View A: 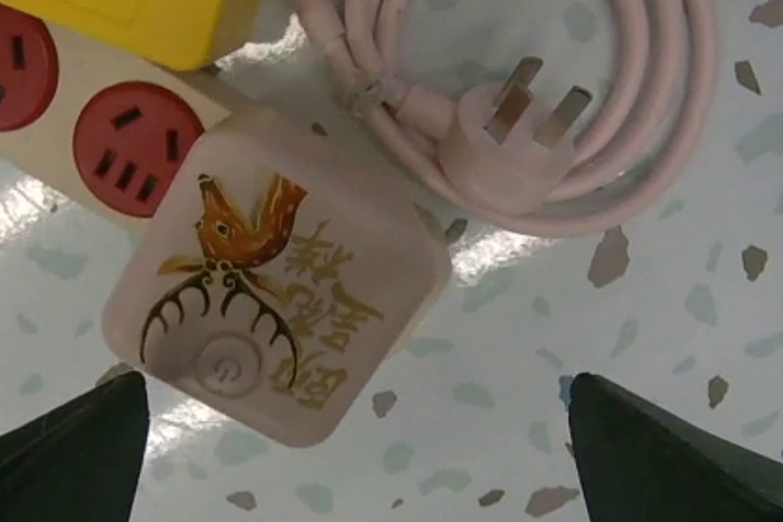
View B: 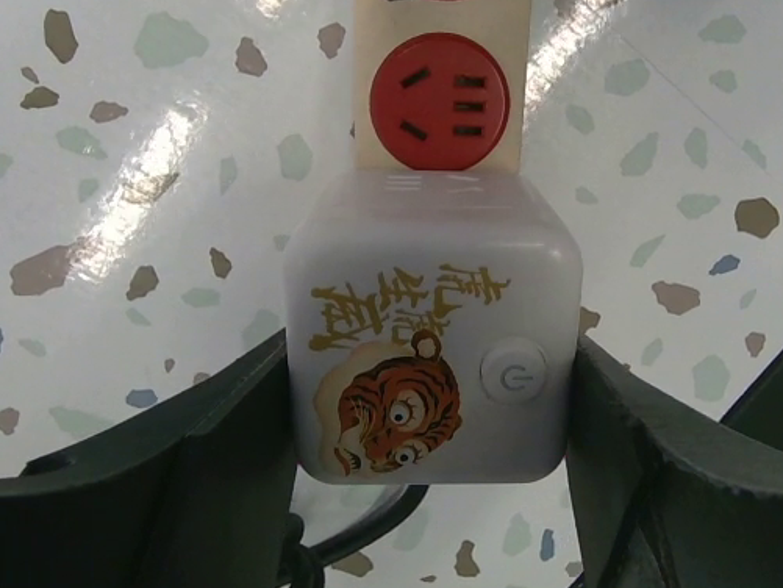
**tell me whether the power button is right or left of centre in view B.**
Right

